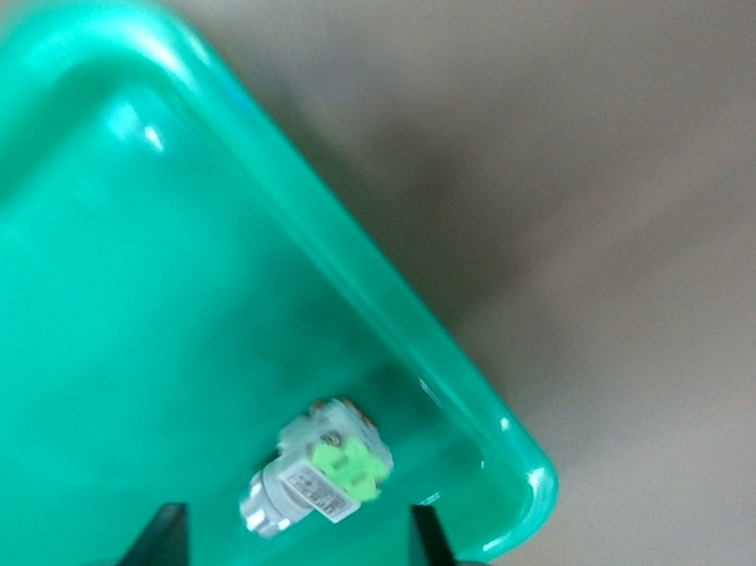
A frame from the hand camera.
Straight-line range from the fingertips to the green tray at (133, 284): 11 cm.
